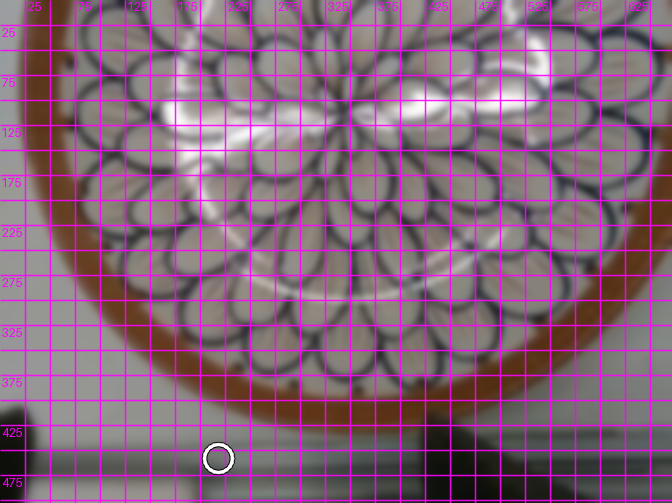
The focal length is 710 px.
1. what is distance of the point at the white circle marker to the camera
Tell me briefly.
I'd say 30.1 cm.
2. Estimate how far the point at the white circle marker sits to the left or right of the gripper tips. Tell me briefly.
For the point at the white circle marker: 0.9 cm left.
